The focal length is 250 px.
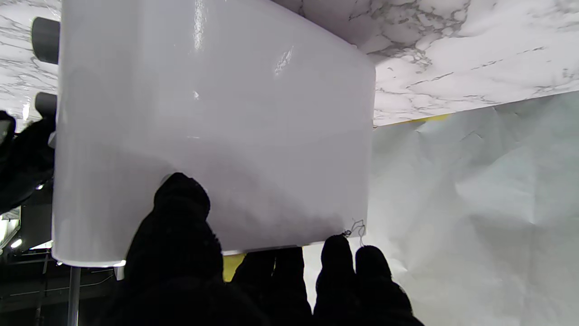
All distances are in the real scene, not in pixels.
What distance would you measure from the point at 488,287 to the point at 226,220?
2.230 feet

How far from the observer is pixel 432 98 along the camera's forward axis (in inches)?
12.99

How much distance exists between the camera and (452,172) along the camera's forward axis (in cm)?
65.9

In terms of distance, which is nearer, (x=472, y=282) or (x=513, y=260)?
(x=513, y=260)

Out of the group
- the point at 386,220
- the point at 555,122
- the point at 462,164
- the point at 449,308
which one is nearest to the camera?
the point at 555,122

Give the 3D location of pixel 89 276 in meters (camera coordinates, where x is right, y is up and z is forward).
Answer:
(-4.082, -2.167, 5.119)

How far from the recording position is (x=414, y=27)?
0.19m

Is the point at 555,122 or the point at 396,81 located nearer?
the point at 396,81

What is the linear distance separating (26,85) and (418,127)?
2.664 feet

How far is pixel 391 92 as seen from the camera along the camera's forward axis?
0.31 meters

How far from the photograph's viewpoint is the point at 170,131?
11.3cm

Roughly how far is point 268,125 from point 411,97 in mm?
268

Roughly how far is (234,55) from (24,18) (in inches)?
8.15

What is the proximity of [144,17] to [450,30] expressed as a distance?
0.21 metres

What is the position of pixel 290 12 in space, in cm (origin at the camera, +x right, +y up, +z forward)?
(0.4, 9.6, 14.7)

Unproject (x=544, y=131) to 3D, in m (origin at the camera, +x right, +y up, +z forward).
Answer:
(0.560, 0.090, 0.521)

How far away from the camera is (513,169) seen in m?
0.56

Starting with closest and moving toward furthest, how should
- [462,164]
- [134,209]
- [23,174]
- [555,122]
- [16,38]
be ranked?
[134,209] < [23,174] < [16,38] < [555,122] < [462,164]

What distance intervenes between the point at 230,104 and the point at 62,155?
0.245 feet

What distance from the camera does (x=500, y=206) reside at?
572mm

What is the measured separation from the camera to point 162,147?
11.1 centimetres

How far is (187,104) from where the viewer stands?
116 mm

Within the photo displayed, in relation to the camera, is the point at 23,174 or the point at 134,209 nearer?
the point at 134,209
